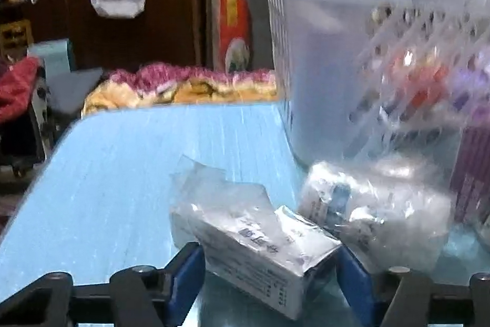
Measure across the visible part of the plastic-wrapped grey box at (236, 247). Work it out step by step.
Physical span: about 3.6 cm
Endpoints: (217, 275), (270, 201)
Apparent span = sqrt((270 - 217)^2 + (275 - 201)^2) = 91 px
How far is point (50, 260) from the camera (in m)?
0.18
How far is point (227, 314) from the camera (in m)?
0.16
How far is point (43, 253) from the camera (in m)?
0.18
